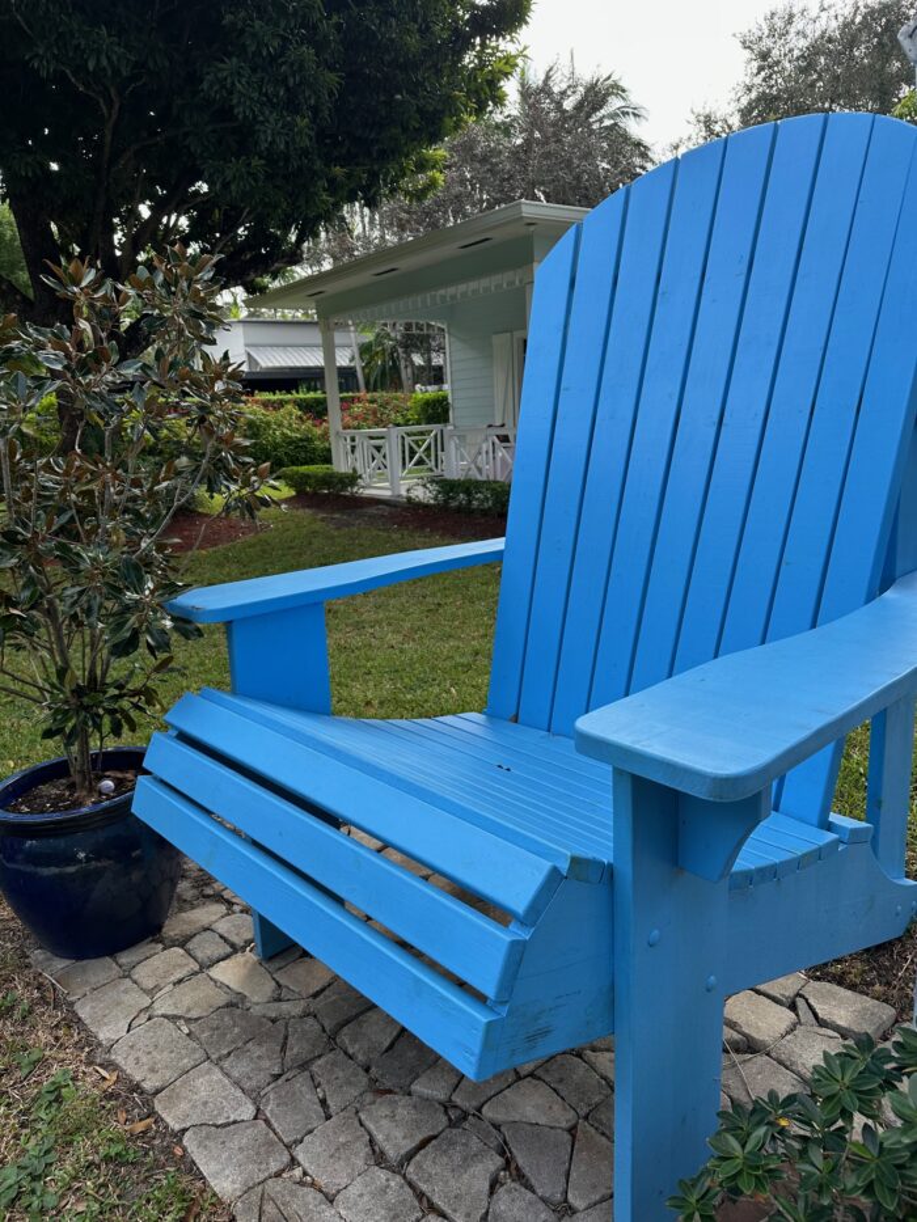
Along the optical axis, what's the offset from the chair leg located at (662, 1002) to the chair front leg located at (284, 683) in meters? Number only.
=> 1.04
In terms of depth, which comes first from the camera: pixel (484, 1043) or the chair seat slat located at (346, 869)?
=> pixel (484, 1043)
Please report the distance between the lens and pixel (15, 950). I need it in meters. Number only.
=> 3.52
Pixel (691, 583) or pixel (515, 992): which one is nearer the camera?
=> pixel (515, 992)
